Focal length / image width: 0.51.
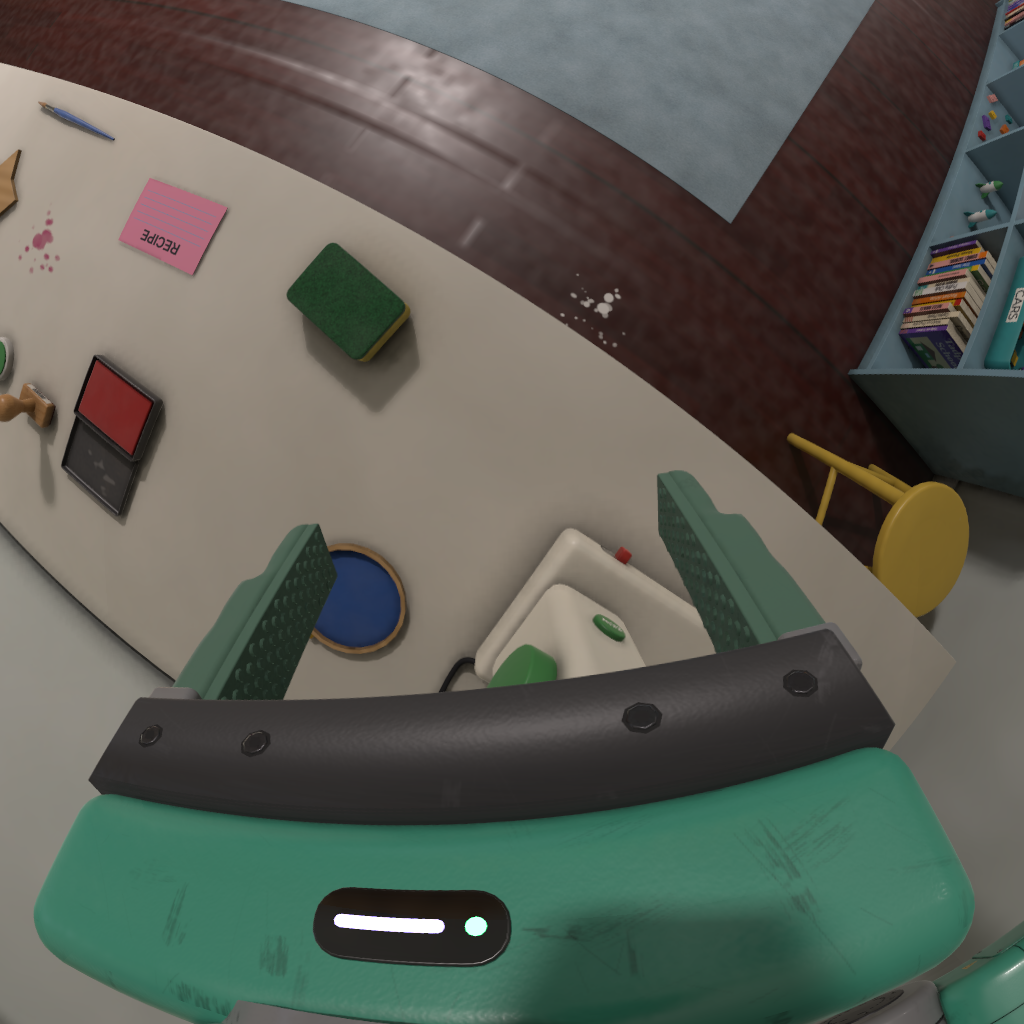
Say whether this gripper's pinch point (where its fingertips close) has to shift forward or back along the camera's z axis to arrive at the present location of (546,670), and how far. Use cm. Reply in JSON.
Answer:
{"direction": "forward", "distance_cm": 13.9}

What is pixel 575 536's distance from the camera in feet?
1.429

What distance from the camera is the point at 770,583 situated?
0.301ft

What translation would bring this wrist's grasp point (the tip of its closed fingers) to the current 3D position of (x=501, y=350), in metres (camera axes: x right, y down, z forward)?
(-0.002, -0.146, 0.288)

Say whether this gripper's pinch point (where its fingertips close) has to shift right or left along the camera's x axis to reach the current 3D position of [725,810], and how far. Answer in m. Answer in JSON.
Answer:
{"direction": "right", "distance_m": 0.028}

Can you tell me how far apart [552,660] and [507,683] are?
31mm

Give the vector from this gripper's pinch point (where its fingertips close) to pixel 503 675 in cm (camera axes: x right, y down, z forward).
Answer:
(0.2, 9.9, 16.8)

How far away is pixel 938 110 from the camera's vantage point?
0.967 m

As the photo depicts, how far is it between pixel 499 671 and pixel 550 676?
54mm

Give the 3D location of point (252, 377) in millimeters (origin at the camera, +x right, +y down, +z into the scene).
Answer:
(-245, -127, 439)

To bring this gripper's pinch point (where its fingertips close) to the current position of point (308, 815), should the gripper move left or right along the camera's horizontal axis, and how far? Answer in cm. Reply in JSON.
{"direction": "left", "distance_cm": 1.6}

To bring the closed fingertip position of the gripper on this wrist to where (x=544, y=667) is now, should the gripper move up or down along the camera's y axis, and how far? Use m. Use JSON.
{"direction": "down", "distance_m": 0.086}

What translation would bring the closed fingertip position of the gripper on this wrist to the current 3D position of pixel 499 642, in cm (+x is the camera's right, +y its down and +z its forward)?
(-0.4, 11.1, 29.6)

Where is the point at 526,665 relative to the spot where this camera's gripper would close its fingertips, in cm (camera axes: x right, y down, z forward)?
(1.6, 8.5, 14.1)

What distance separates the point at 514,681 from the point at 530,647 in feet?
0.078

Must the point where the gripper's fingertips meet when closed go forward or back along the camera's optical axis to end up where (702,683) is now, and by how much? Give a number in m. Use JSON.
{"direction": "back", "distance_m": 0.093}

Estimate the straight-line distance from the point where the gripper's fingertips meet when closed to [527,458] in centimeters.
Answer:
31.4

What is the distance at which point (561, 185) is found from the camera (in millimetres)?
1077

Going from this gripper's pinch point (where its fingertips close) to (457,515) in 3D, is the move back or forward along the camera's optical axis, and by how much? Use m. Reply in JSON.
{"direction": "forward", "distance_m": 0.319}

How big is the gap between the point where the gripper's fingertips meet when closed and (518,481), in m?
0.315
